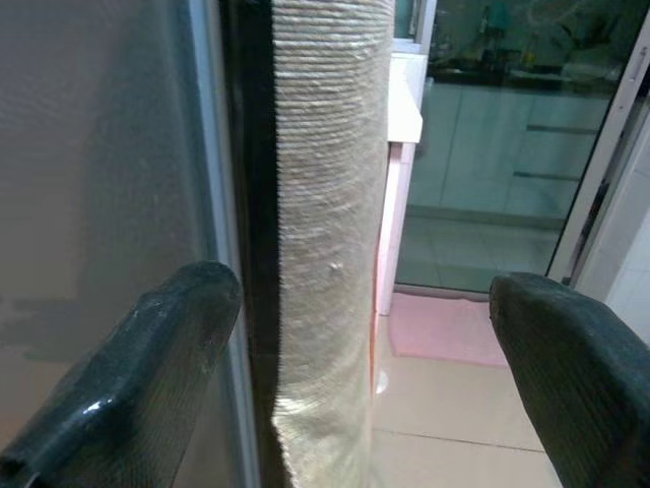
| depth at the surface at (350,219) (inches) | 5 |
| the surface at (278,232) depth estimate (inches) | 4 |
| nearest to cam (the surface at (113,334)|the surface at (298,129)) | surface at (113,334) |
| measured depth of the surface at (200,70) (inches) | 4 |
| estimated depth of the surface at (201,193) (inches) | 5 |
